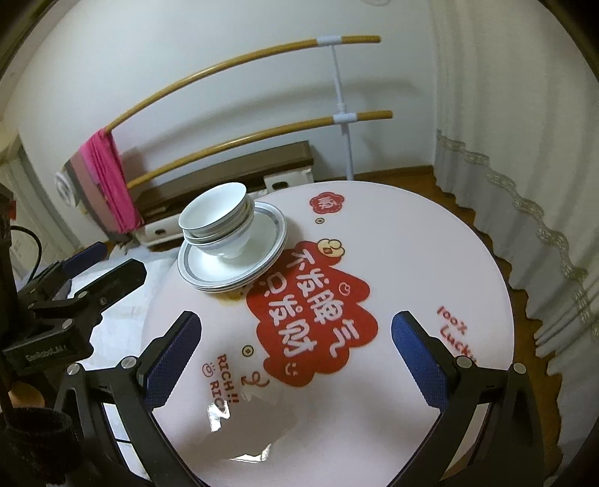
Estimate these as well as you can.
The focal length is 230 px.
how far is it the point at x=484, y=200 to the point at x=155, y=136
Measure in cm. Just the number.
215
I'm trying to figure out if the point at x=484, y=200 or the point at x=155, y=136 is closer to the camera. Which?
point at x=484, y=200
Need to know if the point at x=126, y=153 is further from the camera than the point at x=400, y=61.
Yes
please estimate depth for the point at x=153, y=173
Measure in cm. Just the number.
119
